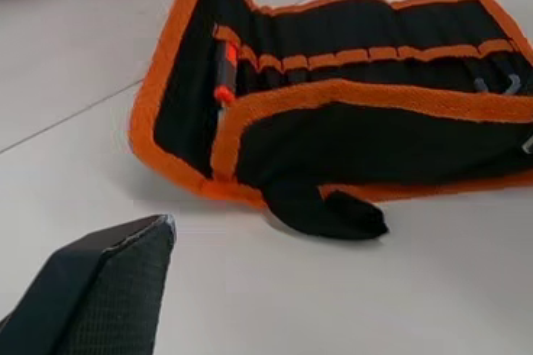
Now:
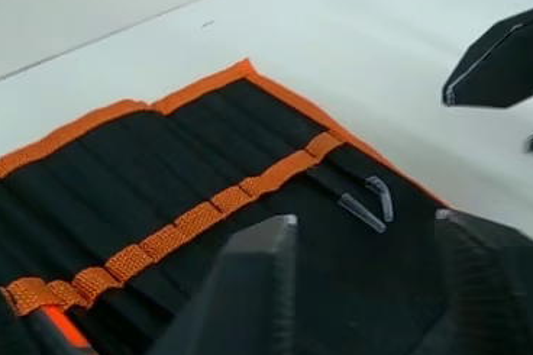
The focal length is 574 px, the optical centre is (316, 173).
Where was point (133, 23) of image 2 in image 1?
out of view
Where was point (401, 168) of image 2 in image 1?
out of view
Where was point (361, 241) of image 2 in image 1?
hidden
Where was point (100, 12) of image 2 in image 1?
out of view
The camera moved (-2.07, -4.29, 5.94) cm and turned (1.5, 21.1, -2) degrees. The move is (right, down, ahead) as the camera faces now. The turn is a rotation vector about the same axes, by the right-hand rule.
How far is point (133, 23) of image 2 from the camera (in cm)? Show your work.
In image 1: out of view, so can't triangulate
Depth by eye ≈ 31.3 cm
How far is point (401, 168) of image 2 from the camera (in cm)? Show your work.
In image 1: out of view, so can't triangulate
Depth by eye ≈ 27.3 cm
